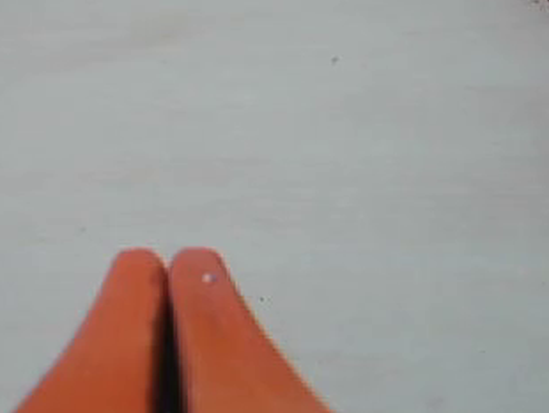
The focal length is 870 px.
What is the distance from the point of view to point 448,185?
15.75 inches

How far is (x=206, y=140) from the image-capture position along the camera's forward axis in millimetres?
419

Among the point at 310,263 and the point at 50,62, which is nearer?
the point at 310,263

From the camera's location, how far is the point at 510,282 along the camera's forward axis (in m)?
0.358

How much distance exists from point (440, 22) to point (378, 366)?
0.251 m

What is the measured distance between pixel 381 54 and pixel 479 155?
3.67 inches

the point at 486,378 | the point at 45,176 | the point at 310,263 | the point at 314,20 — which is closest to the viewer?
the point at 486,378

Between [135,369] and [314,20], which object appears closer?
[135,369]

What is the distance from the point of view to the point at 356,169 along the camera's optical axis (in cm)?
40.6

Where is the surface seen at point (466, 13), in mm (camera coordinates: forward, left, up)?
(516, -111, 112)

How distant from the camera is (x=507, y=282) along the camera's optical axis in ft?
1.174

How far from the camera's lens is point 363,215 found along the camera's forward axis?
383 millimetres

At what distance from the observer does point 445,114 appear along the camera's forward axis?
44.0 centimetres

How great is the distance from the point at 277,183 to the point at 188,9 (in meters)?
0.167

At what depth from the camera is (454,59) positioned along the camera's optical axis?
1.573ft

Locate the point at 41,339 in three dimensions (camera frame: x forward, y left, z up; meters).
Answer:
(0.326, 0.086, -0.049)

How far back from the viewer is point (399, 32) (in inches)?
19.65

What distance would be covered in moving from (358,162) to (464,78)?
0.303 feet

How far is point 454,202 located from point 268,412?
321mm

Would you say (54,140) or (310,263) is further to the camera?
(54,140)

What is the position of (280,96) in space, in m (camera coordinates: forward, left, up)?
(0.448, -0.004, 0.056)

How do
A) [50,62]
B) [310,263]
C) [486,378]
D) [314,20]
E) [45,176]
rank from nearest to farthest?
1. [486,378]
2. [310,263]
3. [45,176]
4. [50,62]
5. [314,20]

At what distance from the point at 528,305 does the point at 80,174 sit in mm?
194
